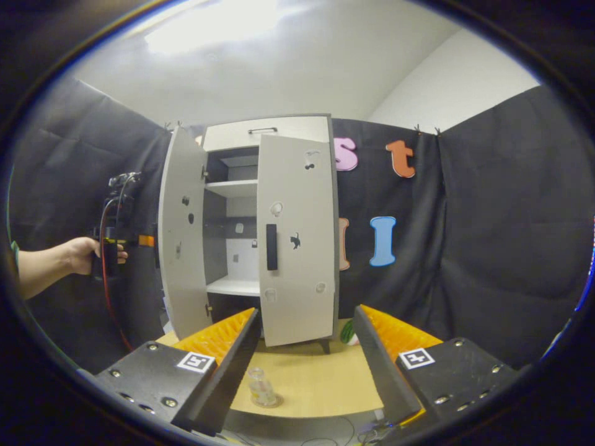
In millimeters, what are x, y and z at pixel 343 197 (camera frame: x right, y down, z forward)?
(244, -158, 1039)

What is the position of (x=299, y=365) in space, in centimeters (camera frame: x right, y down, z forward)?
(0.0, 63.6, 59.4)

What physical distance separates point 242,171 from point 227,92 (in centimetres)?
188.2

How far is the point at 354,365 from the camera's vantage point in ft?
1.86

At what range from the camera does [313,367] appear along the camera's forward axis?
1.906 feet

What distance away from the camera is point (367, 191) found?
3.395 feet

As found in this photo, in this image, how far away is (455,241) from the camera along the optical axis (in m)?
0.90

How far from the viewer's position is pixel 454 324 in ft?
2.40

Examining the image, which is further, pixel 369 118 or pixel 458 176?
pixel 369 118

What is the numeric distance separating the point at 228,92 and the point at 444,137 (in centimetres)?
237.3

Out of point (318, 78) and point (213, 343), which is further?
point (318, 78)

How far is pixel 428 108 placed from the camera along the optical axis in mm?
1176

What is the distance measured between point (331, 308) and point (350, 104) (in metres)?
2.82

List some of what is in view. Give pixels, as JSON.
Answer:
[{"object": "clear bottle", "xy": [258, 386]}, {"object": "wooden table", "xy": [315, 384]}]

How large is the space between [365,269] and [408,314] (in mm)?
501

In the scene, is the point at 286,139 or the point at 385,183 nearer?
the point at 286,139

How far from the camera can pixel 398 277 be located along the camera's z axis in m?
1.01

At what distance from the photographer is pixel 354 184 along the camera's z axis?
1.04m
